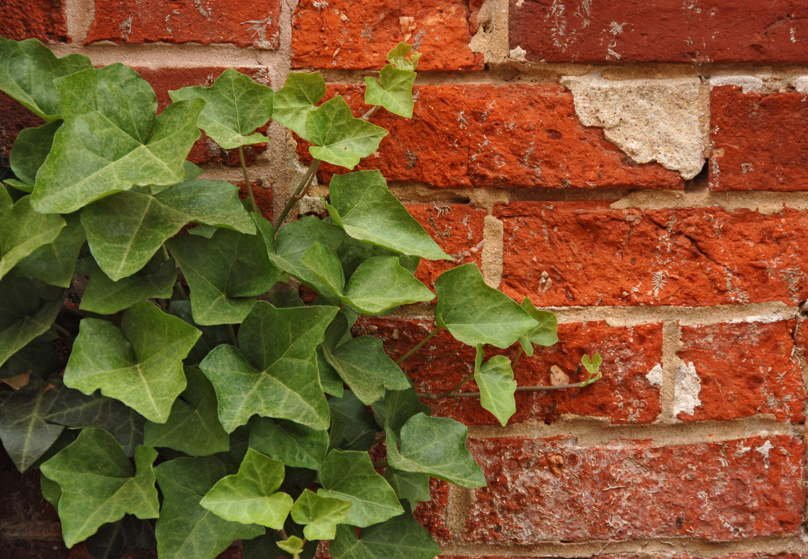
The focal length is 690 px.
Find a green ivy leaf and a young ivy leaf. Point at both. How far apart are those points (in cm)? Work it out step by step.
Green ivy leaf: pixel (121, 140), depth ≈ 31.4 cm
Young ivy leaf: pixel (156, 221), depth ≈ 32.0 cm
Difference in the image plane ≈ 3.8 cm
Depth difference = 32.0 - 31.4 = 0.6 cm
Straight-line distance = sqrt(difference in the image plane^2 + depth difference^2) = sqrt(3.8^2 + 0.6^2) = 3.8 cm
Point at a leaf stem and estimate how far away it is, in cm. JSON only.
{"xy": [247, 179], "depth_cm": 36.2}
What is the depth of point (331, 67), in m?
0.42
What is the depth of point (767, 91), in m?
0.43
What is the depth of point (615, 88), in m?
0.43
